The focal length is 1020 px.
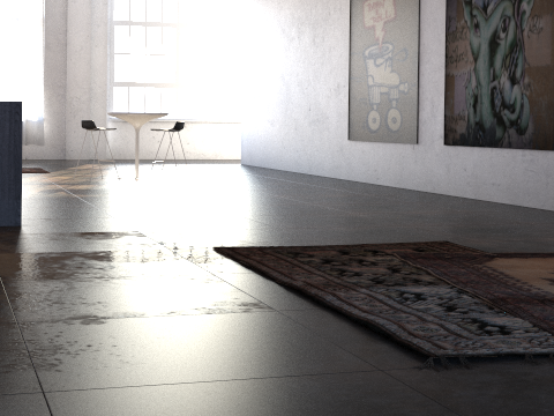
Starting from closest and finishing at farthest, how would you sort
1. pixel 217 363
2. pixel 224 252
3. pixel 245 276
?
pixel 217 363, pixel 245 276, pixel 224 252

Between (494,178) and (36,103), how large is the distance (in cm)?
1259

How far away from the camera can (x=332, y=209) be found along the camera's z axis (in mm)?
9775

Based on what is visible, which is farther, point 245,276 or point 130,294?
point 245,276

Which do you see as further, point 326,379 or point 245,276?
point 245,276

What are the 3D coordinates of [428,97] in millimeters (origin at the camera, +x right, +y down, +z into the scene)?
(1852, -1348, 12455)

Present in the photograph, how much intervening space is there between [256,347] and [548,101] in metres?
6.99

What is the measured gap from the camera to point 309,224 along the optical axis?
326 inches

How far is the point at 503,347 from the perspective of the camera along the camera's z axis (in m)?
3.72

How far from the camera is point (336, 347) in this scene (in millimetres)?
3784

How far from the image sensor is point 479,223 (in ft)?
28.2

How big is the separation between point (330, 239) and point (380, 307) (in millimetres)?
2766

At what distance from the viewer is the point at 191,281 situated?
5273mm

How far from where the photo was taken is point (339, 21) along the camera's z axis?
15.2 m

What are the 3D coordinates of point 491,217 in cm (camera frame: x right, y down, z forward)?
(190, 8, 915)

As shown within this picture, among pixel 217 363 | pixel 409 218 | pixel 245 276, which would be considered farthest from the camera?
pixel 409 218

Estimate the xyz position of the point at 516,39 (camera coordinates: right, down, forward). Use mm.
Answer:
(2475, -1738, 10527)

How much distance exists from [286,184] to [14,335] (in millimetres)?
9941

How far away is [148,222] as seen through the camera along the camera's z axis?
8.30 meters

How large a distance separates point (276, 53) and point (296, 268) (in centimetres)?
1277

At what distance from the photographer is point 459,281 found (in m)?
5.22

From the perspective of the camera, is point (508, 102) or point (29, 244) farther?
point (508, 102)

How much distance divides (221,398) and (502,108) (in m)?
8.32
